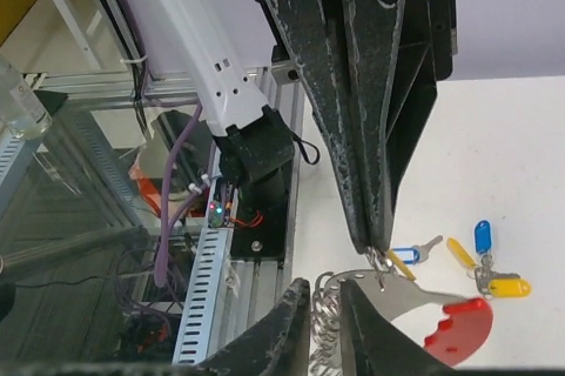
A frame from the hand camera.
(1) Of the two upright gridlines in a rule-of-thirds overlay, which one, right or left, is closer to the yellow tag @ (453, 246)?
A. left
B. right
Solution: B. right
(2) A hand reaching in from which edge of the photo is more likely to knock the yellow tag @ (453, 246), right or left?
A. left
B. right
Solution: B. right
(3) When packing items in order from the camera's right side to its left side, would the gripper be packed before the yellow-tagged key @ (500, 287)?
A. no
B. yes
Solution: A. no
(4) If this image were split down the middle into two tiles, which tile would hold the yellow-tagged key @ (500, 287), left or right?
A. left
B. right
Solution: B. right
